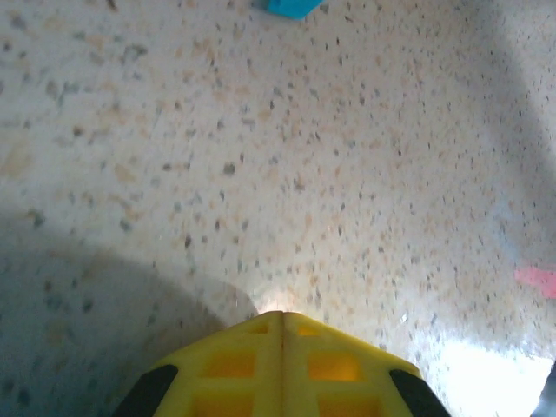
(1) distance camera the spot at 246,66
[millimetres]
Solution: 99 millimetres
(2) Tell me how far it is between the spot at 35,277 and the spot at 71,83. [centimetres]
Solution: 4.2 centimetres
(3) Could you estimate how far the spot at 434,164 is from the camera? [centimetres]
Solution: 15.1 centimetres
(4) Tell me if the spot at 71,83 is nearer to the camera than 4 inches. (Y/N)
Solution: Y
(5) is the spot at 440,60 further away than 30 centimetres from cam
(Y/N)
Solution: N
